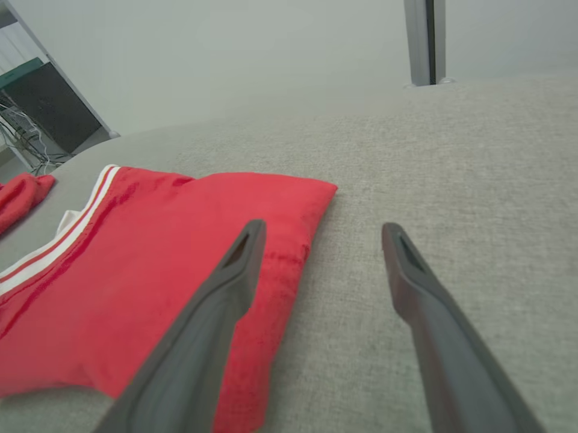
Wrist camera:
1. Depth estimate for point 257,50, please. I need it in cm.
around 62.9 cm
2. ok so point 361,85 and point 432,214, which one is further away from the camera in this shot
point 361,85
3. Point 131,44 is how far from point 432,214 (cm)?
around 86.3 cm
